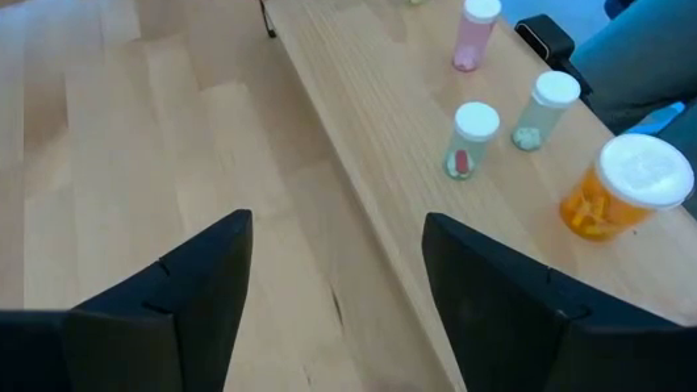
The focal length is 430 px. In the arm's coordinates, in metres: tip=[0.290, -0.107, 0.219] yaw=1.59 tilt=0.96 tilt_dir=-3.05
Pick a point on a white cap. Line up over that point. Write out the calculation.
White cap: at (646, 174)
Spot straight below the gripper: (350, 371)
Offset right in the picture ~ 0.168 m
Offset up in the picture ~ 0.077 m
Picture right, in the arm's axes = (cos(yaw), sin(yaw)) = (cos(1.59), sin(1.59)) = (-0.019, 1.000)
Picture up, in the arm's axes = (-sin(yaw), cos(yaw)) = (-1.000, -0.019)
Move = offset right * picture right + offset up * picture up = 0.168 * (-0.019, 1.000) + 0.077 * (-1.000, -0.019) = (-0.080, 0.167) m
New position = tip + move = (0.290, -0.107) + (-0.080, 0.167) = (0.210, 0.060) m
Length of the move = sqrt((-0.080)**2 + 0.167**2) = 0.185 m
Lined up to begin with (within 0.02 m)? 0.185 >= 0.02, so no
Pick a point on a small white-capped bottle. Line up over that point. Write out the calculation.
Small white-capped bottle: at (476, 116)
Spot straight below the gripper: (350, 371)
Offset right in the picture ~ 0.089 m
Offset up in the picture ~ 0.127 m
Picture right, in the arm's axes = (cos(yaw), sin(yaw)) = (cos(1.59), sin(1.59)) = (-0.019, 1.000)
Picture up, in the arm's axes = (-sin(yaw), cos(yaw)) = (-1.000, -0.019)
Move = offset right * picture right + offset up * picture up = 0.089 * (-0.019, 1.000) + 0.127 * (-1.000, -0.019) = (-0.129, 0.087) m
New position = tip + move = (0.290, -0.107) + (-0.129, 0.087) = (0.161, -0.020) m
Length of the move = sqrt((-0.129)**2 + 0.087**2) = 0.156 m
Lined up to begin with (within 0.02 m)? 0.156 >= 0.02, so no
